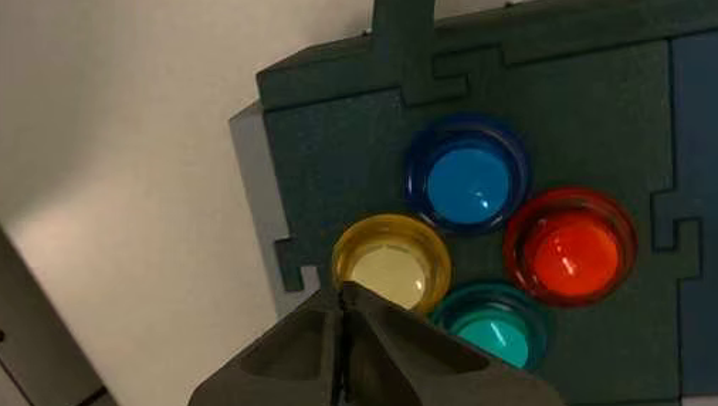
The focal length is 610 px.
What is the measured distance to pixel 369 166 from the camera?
16.1 cm

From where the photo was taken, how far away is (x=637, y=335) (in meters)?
0.169

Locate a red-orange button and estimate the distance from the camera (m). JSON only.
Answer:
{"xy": [569, 249], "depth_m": 0.154}

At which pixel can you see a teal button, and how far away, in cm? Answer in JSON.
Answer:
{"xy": [491, 324], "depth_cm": 16.4}

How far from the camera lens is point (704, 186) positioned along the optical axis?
154mm

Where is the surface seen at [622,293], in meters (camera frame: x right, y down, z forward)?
(0.069, 0.024, 0.165)

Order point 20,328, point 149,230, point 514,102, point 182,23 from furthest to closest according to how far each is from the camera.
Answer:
point 20,328 > point 149,230 > point 182,23 > point 514,102

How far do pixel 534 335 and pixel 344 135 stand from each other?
0.075 meters

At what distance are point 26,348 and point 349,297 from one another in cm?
38.7

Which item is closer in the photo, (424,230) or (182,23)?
(424,230)

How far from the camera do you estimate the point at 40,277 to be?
28.6cm

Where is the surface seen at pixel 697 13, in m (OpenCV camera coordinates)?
(0.075, -0.043, 0.141)

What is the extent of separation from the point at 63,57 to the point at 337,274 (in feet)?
0.545

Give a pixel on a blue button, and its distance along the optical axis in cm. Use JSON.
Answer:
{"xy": [466, 175], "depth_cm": 15.1}

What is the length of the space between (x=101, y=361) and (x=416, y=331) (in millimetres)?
245

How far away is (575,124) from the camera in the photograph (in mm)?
152

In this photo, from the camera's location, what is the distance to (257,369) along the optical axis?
0.293 ft

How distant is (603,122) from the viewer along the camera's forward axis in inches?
5.94

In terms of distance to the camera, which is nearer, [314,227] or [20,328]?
[314,227]

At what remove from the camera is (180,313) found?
0.284m
